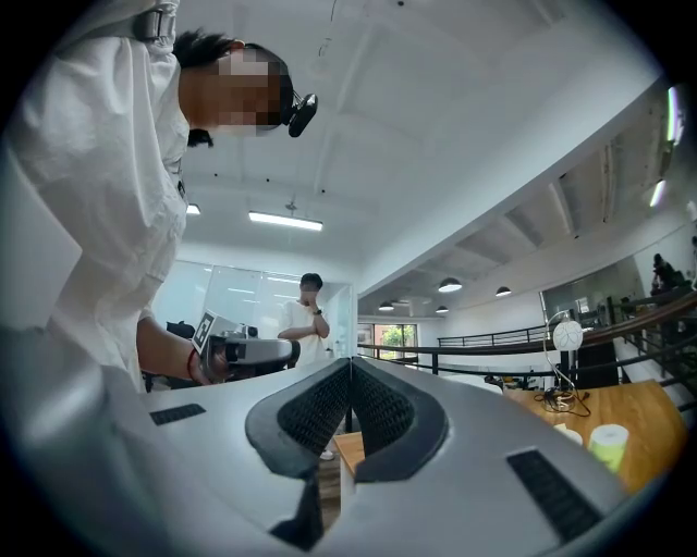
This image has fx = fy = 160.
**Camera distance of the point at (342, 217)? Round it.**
3.5 metres.

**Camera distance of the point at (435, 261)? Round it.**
5.0 metres.

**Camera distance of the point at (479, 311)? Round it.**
5.5 metres.

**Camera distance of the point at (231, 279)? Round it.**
3.1 metres.

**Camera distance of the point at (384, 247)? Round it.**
3.0 metres.

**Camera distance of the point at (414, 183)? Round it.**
2.3 metres.

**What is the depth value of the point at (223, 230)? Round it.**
3.3 metres.

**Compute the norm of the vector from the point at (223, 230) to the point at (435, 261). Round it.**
6.0 metres.

